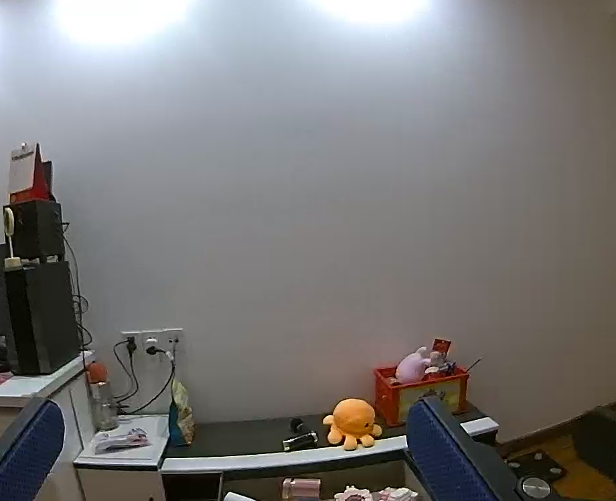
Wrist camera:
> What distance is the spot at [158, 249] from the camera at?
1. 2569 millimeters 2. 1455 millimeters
2
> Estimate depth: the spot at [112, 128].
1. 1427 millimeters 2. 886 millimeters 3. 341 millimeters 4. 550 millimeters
1
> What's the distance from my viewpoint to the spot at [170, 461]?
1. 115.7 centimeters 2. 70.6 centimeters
1
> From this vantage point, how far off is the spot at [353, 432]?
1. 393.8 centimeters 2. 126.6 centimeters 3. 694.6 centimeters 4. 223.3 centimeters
2
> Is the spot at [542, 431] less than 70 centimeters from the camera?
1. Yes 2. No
2
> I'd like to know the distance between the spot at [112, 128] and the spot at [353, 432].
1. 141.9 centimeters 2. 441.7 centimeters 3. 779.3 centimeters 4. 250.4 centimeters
1
